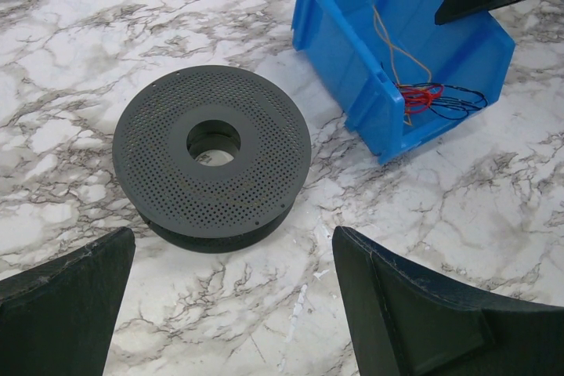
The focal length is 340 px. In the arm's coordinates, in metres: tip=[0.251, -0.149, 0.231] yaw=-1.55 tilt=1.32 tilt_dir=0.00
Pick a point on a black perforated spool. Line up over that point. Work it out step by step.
Black perforated spool: pixel (210, 107)
Spot straight below the gripper: (229, 303)
Error right in the image ~ -0.025 m
Error up in the image ~ 0.189 m
Image right, in the arm's axes = (cos(yaw), sin(yaw)) = (cos(-1.55), sin(-1.55)) = (0.021, -1.000)
Image up, in the arm's axes = (-sin(yaw), cos(yaw)) = (1.000, 0.021)
Move = error right * image right + error up * image up = -0.025 * (0.021, -1.000) + 0.189 * (1.000, 0.021) = (0.188, 0.029) m
New position = tip + move = (0.251, -0.149) + (0.188, 0.029) = (0.439, -0.120) m
Length of the move = sqrt(0.188**2 + 0.029**2) = 0.190 m
Lined up already (within 0.02 m)? 0.190 >= 0.02, so no
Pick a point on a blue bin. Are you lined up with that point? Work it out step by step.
Blue bin: pixel (464, 48)
Spot straight below the gripper: (229, 303)
Error right in the image ~ 0.265 m
Error up in the image ~ 0.269 m
Image right, in the arm's axes = (cos(yaw), sin(yaw)) = (cos(-1.55), sin(-1.55)) = (0.021, -1.000)
Image up, in the arm's axes = (-sin(yaw), cos(yaw)) = (1.000, 0.021)
Move = error right * image right + error up * image up = 0.265 * (0.021, -1.000) + 0.269 * (1.000, 0.021) = (0.275, -0.259) m
New position = tip + move = (0.251, -0.149) + (0.275, -0.259) = (0.526, -0.408) m
Length of the move = sqrt(0.275**2 + (-0.259)**2) = 0.378 m
Lined up (within 0.02 m)? 0.378 >= 0.02, so no
